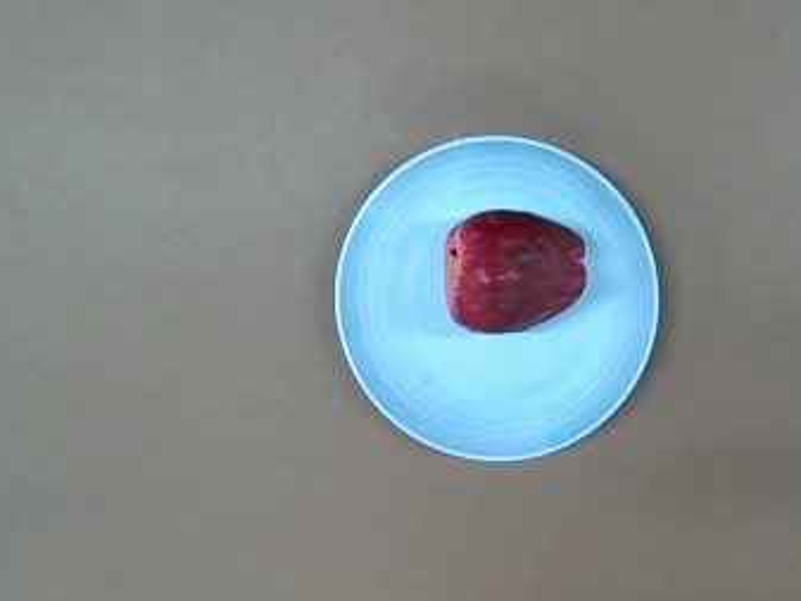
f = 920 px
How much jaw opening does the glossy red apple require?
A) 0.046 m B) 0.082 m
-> B
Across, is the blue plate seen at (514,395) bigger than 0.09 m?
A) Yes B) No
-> A
